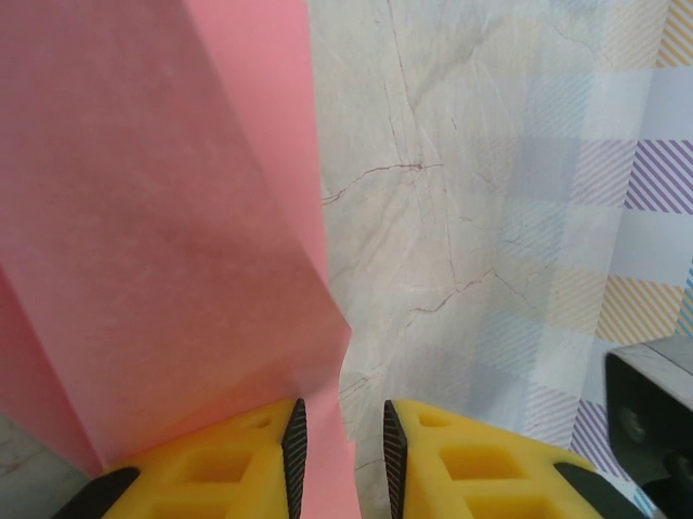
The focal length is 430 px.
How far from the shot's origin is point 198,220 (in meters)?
0.071

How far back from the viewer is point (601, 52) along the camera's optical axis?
26.7 cm

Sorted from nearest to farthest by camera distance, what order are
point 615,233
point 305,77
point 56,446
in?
point 56,446 → point 305,77 → point 615,233

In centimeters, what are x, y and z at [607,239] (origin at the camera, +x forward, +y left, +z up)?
(44.9, -28.5, 2.3)

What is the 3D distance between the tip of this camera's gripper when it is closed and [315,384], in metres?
0.013

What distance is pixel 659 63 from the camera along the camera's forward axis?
508 mm

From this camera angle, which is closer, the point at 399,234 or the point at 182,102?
the point at 182,102

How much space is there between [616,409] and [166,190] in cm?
13.8

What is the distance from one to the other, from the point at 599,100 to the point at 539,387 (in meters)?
0.209

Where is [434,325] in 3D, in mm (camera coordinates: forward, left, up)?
(151, -34, -23)

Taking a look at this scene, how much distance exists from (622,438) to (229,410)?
120 millimetres

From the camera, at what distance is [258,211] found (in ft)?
0.262

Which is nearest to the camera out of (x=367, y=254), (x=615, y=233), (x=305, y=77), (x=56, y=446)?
(x=56, y=446)

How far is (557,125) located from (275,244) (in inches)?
7.76

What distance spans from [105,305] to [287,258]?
3.6cm

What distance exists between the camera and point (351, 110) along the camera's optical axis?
0.095 m

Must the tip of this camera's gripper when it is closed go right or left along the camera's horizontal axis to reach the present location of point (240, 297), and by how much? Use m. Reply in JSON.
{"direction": "left", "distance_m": 0.019}

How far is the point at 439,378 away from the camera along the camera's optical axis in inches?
6.43

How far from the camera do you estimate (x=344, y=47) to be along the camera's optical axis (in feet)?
0.293

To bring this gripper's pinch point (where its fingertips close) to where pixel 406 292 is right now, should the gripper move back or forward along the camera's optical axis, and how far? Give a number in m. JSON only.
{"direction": "forward", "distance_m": 0.037}

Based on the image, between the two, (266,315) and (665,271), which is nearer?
(266,315)

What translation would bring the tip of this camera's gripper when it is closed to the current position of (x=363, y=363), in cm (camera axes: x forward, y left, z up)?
(2.6, -0.6, 0.6)

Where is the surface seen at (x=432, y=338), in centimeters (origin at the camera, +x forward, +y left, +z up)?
(15.2, -3.3, -2.8)

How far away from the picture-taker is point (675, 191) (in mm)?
502

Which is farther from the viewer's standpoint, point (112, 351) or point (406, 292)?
point (406, 292)

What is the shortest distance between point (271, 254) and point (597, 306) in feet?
1.644

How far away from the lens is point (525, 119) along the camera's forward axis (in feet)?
0.598
